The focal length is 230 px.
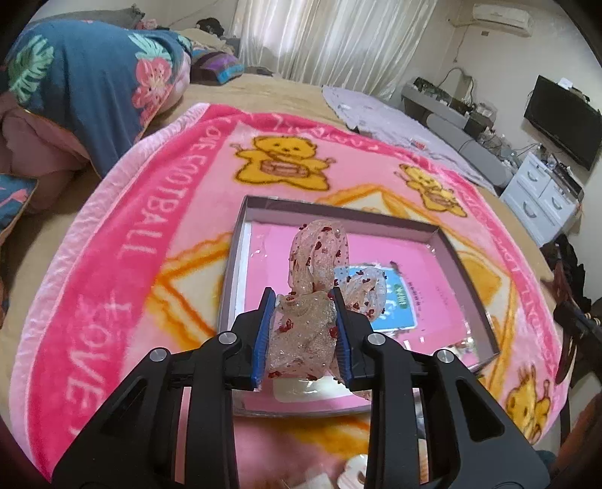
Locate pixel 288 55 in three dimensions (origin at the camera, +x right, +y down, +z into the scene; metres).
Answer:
(-0.121, -1.936, 1.866)

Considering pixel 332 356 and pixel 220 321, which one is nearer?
pixel 332 356

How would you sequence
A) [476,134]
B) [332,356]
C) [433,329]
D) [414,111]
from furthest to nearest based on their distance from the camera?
1. [414,111]
2. [476,134]
3. [433,329]
4. [332,356]

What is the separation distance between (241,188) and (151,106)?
0.235 m

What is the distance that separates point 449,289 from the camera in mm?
284

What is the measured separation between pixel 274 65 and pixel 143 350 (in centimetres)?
265.6

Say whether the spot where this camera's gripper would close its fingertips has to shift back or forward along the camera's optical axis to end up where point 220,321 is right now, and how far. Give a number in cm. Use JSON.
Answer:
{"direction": "forward", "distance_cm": 2.3}

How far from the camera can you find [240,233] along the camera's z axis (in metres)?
0.241

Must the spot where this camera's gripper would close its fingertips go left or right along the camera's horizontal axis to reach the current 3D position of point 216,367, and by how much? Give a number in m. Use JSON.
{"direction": "left", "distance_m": 0.025}

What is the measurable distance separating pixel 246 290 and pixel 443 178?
66.7 cm

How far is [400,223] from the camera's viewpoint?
31.6cm

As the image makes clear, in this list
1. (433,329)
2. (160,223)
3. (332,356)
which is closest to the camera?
(332,356)

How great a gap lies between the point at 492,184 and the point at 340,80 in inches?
74.63

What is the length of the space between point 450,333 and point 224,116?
1.925 ft

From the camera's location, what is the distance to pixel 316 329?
0.323 feet

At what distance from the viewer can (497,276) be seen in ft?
1.108

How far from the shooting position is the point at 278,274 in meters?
0.241

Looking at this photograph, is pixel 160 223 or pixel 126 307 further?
pixel 160 223

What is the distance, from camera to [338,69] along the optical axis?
2018mm

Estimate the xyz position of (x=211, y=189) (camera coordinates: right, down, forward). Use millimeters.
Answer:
(-129, -74, 314)

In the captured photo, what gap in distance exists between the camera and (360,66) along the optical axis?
1.998 metres

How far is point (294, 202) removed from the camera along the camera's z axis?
0.918 feet

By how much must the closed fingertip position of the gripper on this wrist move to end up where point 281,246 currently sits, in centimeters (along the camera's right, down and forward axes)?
(-2.2, -2.6, 13.9)

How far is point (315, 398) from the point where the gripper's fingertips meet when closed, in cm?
10.1

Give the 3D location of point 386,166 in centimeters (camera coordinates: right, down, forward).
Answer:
(21.1, -17.8, 52.1)

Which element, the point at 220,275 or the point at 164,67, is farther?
the point at 164,67

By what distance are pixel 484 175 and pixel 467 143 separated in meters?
0.368
